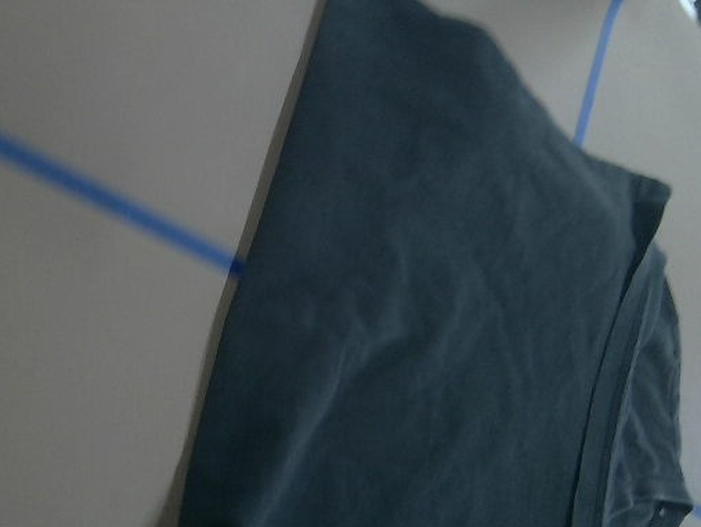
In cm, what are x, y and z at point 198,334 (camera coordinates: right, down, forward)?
(-7.3, 3.4, 30.3)

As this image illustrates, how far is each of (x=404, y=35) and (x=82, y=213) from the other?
0.748 ft

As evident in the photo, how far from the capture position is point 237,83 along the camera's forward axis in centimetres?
33.7

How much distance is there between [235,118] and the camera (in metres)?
0.333

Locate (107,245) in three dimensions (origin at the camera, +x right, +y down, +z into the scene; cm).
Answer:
(-11.0, -0.8, 28.6)

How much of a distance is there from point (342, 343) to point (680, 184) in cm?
38.5

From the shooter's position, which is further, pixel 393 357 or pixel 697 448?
pixel 697 448

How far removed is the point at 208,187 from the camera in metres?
0.318

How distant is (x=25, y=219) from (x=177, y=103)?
0.094 meters

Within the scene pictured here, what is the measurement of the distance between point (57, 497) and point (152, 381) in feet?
0.201

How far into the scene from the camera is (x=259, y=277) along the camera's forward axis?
0.322 meters

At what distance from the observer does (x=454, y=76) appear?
41.8cm

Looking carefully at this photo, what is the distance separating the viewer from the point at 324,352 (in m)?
0.327

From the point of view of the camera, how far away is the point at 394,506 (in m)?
0.347

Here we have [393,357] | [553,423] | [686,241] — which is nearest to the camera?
[393,357]

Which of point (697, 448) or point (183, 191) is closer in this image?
point (183, 191)

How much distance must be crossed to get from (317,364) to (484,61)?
23.6 centimetres

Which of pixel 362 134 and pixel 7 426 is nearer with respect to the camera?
pixel 7 426

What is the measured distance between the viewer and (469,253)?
41.0 centimetres

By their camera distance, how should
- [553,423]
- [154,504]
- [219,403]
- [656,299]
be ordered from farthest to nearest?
[656,299] → [553,423] → [219,403] → [154,504]

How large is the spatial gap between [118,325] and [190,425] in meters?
0.057

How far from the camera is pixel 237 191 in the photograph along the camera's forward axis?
0.326 metres

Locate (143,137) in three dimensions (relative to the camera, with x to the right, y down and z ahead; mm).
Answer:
(-99, -60, 304)
